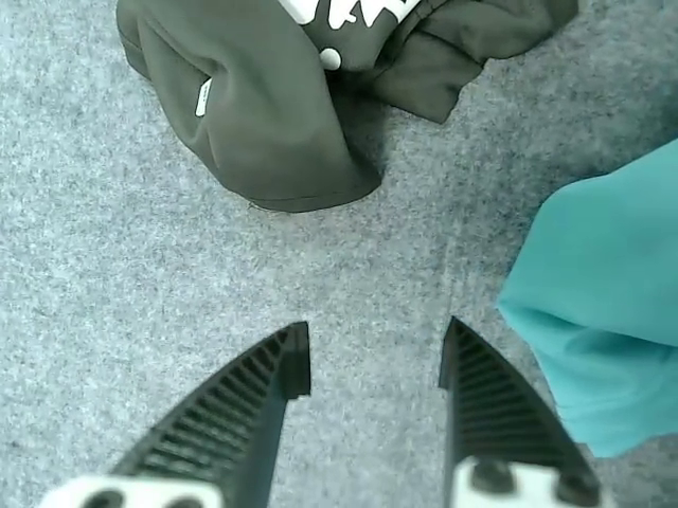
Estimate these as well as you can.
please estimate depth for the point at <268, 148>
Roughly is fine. Its depth is about 0.19 metres.
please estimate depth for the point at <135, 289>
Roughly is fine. Its depth is about 0.26 metres.
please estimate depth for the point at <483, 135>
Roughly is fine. Its depth is about 0.22 metres.
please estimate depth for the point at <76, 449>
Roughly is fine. Its depth is about 0.27 metres.
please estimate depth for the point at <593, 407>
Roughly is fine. Its depth is about 0.18 metres.
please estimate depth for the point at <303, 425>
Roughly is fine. Its depth is about 0.24 metres.
